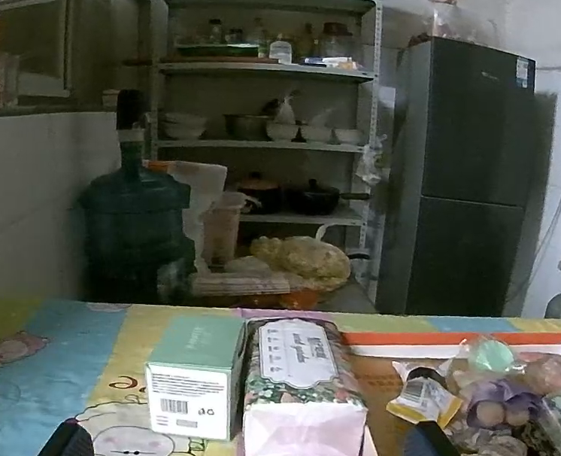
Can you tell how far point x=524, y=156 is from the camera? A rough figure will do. 2.0 metres
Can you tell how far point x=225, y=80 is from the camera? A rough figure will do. 2.2 metres
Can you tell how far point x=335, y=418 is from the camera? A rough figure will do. 0.3 metres
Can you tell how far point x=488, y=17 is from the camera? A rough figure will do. 2.4 metres
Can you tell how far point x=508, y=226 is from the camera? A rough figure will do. 2.1 metres
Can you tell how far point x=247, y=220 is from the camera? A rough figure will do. 2.2 metres
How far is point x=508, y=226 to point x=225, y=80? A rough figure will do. 1.6 metres
